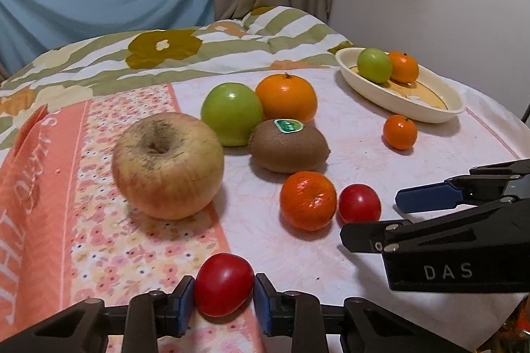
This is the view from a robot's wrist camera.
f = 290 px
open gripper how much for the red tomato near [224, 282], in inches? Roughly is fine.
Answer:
1 in.
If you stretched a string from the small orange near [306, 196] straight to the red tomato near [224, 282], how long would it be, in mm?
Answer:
76 mm.
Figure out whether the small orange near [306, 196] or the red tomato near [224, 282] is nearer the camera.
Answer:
The red tomato.
